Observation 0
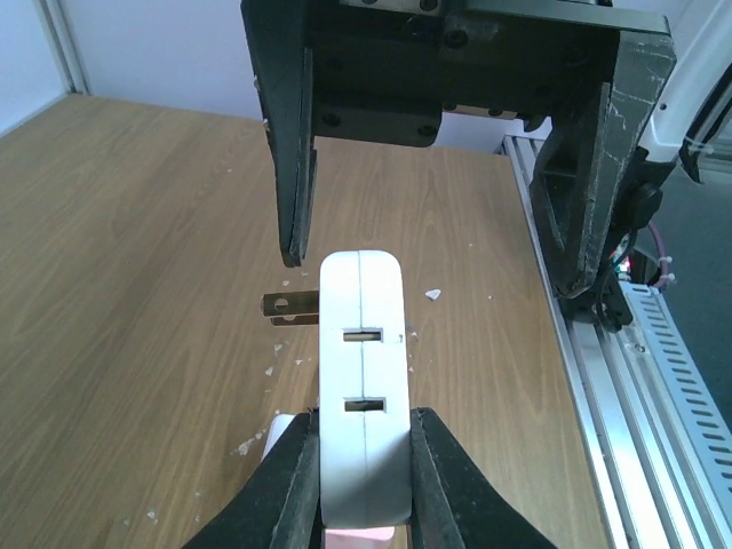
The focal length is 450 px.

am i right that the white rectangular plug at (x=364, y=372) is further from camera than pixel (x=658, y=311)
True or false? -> false
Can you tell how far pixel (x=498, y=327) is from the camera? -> about 43.6 cm
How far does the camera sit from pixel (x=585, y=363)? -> about 41.6 cm
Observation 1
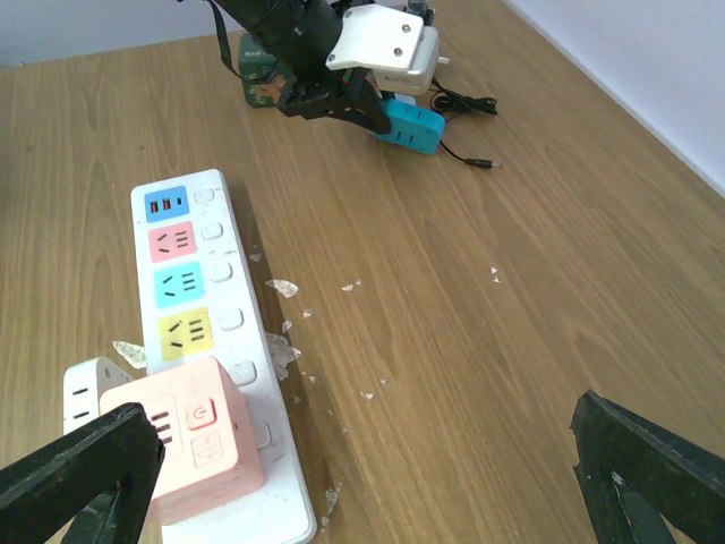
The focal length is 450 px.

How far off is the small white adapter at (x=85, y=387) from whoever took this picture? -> about 22.1 cm
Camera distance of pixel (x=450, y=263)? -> about 37.7 cm
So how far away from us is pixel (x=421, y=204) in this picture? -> about 41.5 cm
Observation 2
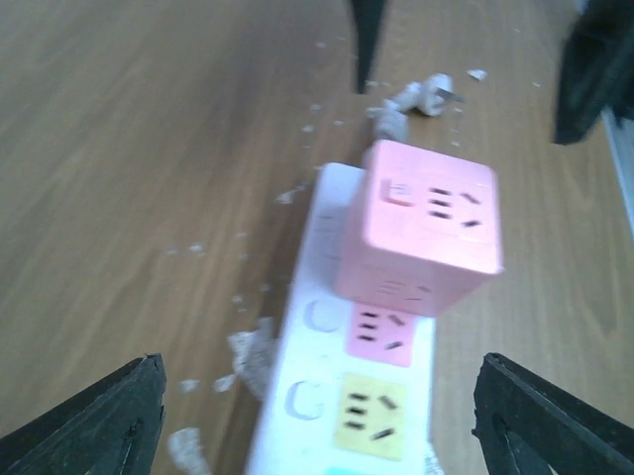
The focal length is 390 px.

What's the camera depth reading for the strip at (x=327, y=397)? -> about 18.1 cm
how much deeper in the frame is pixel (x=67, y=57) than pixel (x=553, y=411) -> about 23.9 cm
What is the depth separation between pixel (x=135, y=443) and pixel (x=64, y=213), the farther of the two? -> about 15.8 cm
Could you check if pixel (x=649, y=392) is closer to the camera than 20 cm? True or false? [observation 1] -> false
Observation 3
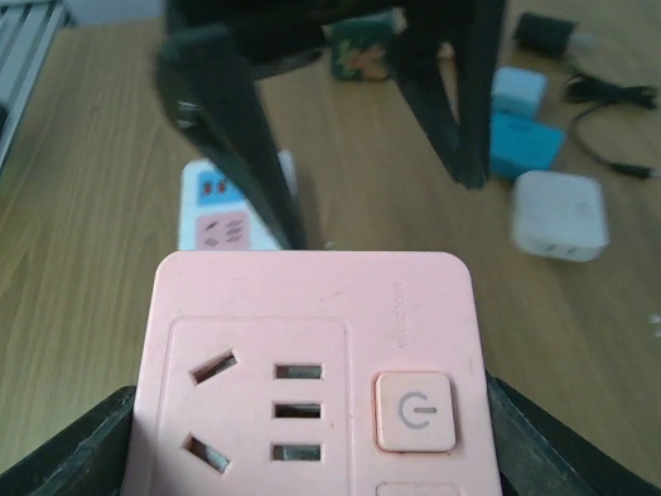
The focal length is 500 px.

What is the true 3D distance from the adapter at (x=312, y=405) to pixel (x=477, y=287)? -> about 25.5 cm
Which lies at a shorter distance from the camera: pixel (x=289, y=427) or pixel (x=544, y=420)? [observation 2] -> pixel (x=544, y=420)
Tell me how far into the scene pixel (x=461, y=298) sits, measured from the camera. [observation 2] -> about 17.9 cm
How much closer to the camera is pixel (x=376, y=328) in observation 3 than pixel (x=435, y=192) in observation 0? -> 51.4 cm
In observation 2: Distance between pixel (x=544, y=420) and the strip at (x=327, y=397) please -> about 12.7 cm
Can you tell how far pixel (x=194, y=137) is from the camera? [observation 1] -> about 46.2 cm
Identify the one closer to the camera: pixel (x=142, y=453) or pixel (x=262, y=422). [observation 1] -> pixel (x=142, y=453)
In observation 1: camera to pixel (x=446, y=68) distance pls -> about 54.4 cm
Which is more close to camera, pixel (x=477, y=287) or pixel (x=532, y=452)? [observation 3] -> pixel (x=532, y=452)
